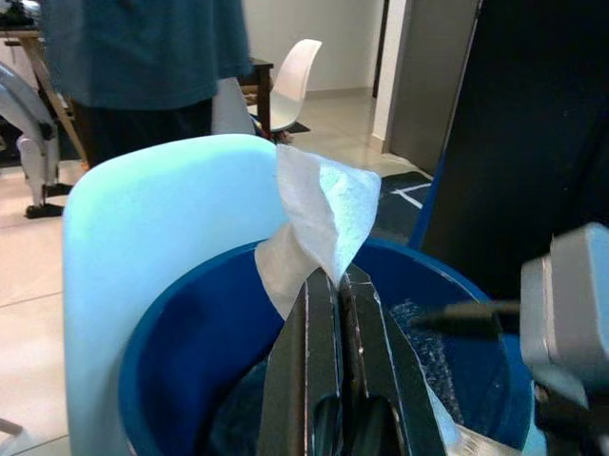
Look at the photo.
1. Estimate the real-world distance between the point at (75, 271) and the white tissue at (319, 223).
12.5 inches
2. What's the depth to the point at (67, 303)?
13.1 inches from the camera.
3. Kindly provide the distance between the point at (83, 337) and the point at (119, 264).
They're about 2.8 inches apart.
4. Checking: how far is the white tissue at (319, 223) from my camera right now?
That's 4.0 inches.
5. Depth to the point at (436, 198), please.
That's 32.6 inches.
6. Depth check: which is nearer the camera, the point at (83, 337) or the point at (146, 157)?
That's the point at (83, 337).
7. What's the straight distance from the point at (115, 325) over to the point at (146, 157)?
Straight line: 6.8 inches.
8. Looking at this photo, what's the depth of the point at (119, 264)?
Depth: 14.5 inches.
